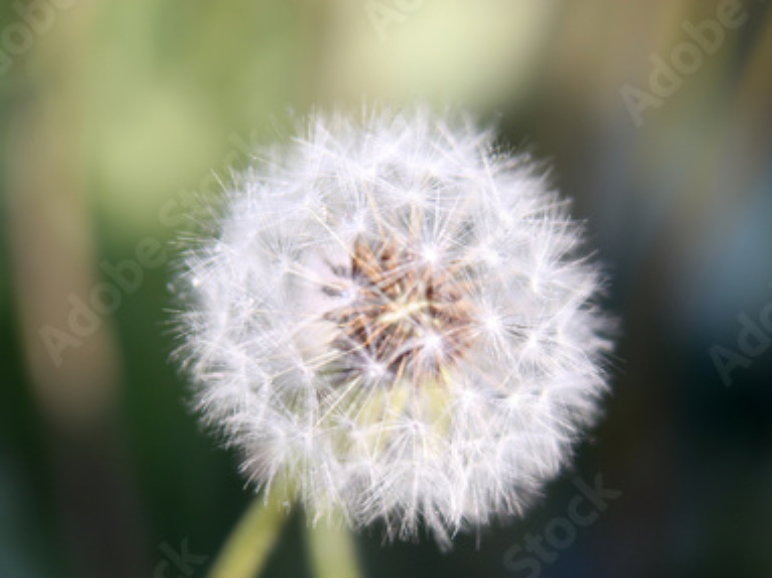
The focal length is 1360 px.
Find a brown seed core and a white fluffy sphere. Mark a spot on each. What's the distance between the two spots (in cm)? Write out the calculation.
Brown seed core: pixel (402, 313), depth ≈ 13.9 cm
White fluffy sphere: pixel (396, 323), depth ≈ 13.8 cm
Gap in the image plane ≈ 0.1 cm
Depth gap = 13.9 - 13.8 = 0.1 cm
Total distance = √(gap in the image plane² + depth gap²) = √(0.1² + 0.1²) = 0.1 cm
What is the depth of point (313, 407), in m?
0.14
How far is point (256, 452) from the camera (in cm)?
13.7
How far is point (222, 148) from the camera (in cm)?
19.3
